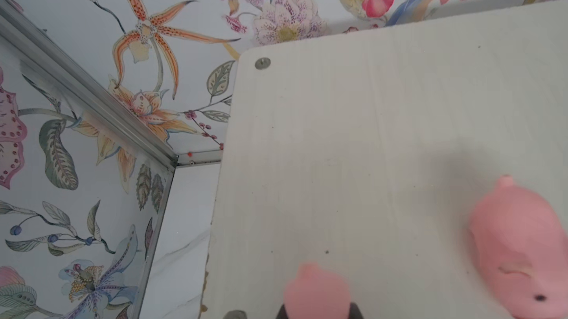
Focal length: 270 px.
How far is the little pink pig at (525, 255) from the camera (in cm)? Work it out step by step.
Physical size ≈ 3.5 cm
Edges: (492, 292), (558, 220)
Apparent size = √((558 - 492)² + (292 - 220)²) = 98 px
Distance from the camera = focal length · physical size / apparent size = 270 · 3.5 / 98 = 9.6 cm
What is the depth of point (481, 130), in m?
0.15
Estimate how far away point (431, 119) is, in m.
0.15
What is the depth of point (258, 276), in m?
0.13
